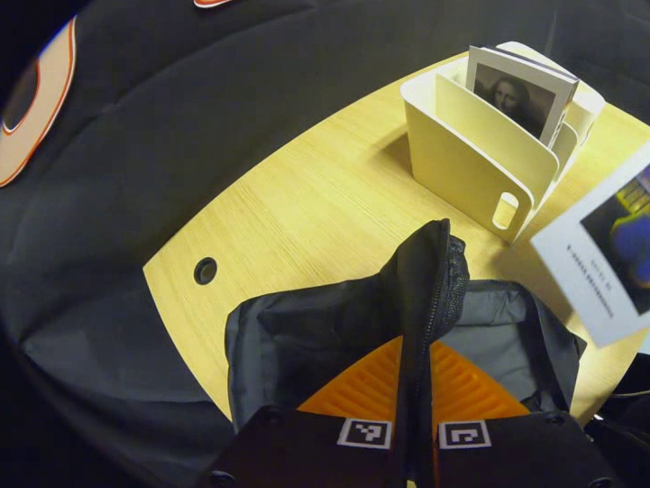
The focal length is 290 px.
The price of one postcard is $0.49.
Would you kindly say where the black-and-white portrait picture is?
The portrait picture is standing in the cream-coloured holder.

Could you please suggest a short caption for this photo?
Robot gripper grasping a black fabric bag

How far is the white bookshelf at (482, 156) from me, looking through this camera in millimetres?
The white bookshelf at (482, 156) sits about 282 millimetres away.

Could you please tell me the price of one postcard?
One postcard costs $0.49.

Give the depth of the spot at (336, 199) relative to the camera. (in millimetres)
The spot at (336, 199) sits about 497 millimetres away.

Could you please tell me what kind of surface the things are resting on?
They are resting on a light wooden tabletop.

